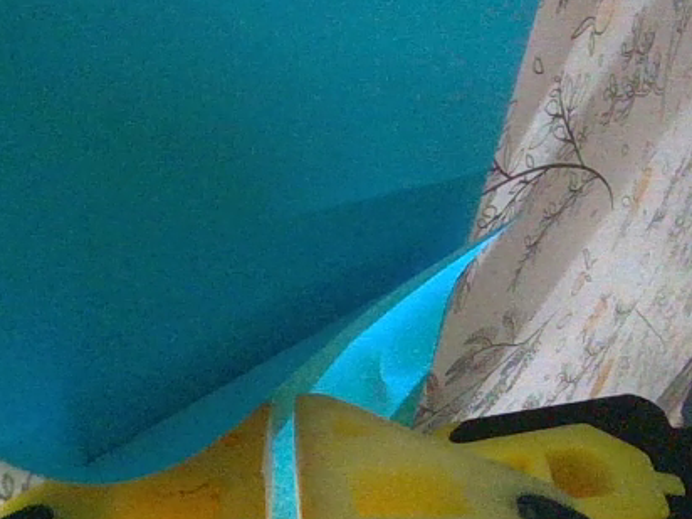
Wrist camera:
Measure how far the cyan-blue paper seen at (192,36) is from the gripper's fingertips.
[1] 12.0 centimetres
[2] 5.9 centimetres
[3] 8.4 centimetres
[2]
